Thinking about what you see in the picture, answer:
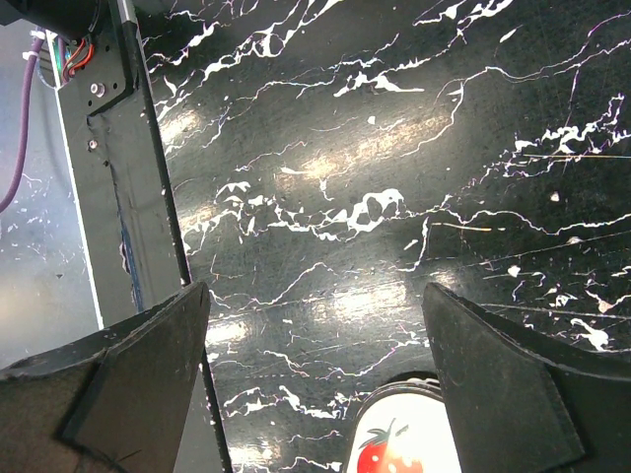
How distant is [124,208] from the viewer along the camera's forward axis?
38.0cm

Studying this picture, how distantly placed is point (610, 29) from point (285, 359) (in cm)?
29.8

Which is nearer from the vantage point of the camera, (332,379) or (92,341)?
(92,341)

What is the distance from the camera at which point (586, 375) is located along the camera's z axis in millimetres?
61

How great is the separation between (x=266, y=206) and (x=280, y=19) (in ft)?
0.485

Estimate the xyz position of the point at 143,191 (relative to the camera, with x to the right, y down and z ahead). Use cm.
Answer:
(-16.9, -4.7, 36.9)

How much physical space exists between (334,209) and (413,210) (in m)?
0.058

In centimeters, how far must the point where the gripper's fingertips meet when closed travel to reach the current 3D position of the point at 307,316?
15.3

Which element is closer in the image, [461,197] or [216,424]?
[461,197]

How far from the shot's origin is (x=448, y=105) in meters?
0.249

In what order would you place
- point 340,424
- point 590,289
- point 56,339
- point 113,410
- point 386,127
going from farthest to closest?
1. point 56,339
2. point 340,424
3. point 386,127
4. point 590,289
5. point 113,410

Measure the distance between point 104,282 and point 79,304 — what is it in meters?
0.051

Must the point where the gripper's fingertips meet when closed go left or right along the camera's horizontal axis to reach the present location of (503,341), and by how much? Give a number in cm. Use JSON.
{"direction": "right", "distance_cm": 4.4}

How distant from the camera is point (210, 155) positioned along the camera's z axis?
0.335 metres

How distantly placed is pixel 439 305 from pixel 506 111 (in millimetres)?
163

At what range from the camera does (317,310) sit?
293 mm

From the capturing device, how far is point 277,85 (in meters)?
0.304

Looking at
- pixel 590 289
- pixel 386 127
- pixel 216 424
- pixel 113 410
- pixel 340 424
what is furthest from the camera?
pixel 216 424

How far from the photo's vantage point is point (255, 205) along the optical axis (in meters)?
0.316

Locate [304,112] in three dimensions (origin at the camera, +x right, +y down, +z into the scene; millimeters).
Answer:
(-12, -98, 294)

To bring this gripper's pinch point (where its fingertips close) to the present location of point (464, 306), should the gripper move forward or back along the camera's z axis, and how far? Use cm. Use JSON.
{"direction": "back", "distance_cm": 3.6}

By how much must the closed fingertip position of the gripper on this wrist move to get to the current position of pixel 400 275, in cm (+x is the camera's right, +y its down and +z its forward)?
(5.8, 0.4, 11.6)

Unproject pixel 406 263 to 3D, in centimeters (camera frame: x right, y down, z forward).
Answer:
(5.9, 1.6, 26.3)

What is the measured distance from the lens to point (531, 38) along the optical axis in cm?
22.7

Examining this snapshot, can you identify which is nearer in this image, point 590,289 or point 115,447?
point 115,447

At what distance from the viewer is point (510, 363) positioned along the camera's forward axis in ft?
0.269

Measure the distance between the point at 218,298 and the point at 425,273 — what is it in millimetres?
178
